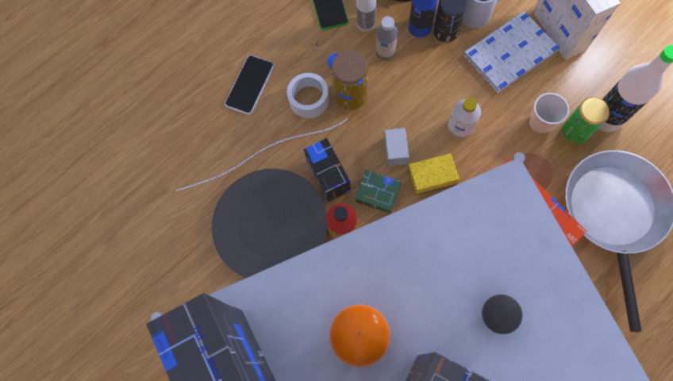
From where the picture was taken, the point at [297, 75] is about 1.38 meters away.
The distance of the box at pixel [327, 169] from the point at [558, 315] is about 0.72 meters.
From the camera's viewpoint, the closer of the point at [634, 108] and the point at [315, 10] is the point at [634, 108].
